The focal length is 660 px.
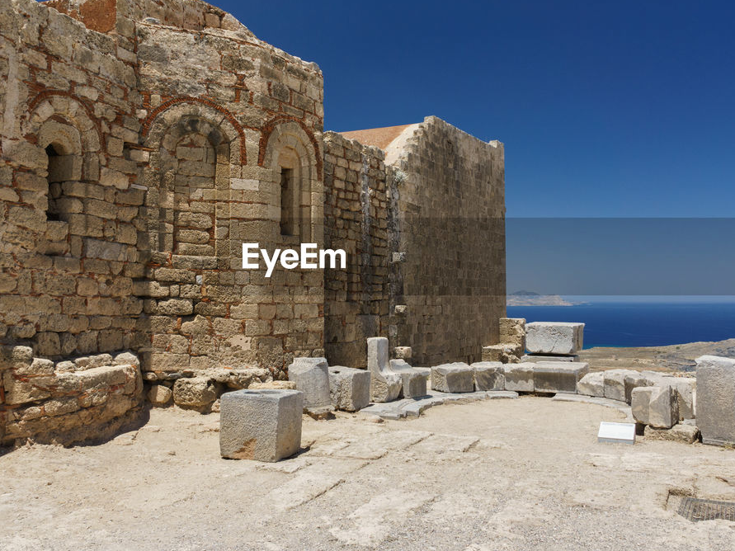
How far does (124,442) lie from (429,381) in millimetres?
6813

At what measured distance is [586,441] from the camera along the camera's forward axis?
7.68m

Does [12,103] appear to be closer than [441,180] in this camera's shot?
Yes

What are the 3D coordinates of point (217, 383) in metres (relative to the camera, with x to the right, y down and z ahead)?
(-1.84, 1.33, 8.18)

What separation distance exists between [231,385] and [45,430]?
7.62ft

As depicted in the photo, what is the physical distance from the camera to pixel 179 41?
8.16 meters

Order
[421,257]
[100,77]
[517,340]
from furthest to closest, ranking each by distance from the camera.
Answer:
1. [517,340]
2. [421,257]
3. [100,77]

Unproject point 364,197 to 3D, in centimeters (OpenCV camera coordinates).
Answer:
(-6, -144, 1212)

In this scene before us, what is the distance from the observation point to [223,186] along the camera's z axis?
333 inches

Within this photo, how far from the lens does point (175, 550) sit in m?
4.33

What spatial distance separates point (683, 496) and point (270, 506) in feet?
11.1

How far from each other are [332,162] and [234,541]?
24.7 feet

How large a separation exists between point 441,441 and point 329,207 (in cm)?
486

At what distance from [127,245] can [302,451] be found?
3.16 metres

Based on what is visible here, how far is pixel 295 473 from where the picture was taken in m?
6.06

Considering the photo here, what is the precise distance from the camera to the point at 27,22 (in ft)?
20.9

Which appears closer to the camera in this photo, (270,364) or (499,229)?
(270,364)

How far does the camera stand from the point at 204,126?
8.29 metres

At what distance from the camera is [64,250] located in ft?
22.7

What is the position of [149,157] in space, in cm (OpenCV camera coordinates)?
(-263, -144, 798)

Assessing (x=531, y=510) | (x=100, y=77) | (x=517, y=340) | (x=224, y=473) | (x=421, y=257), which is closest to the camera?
(x=531, y=510)

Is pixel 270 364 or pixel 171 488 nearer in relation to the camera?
pixel 171 488

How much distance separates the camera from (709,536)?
4511 mm
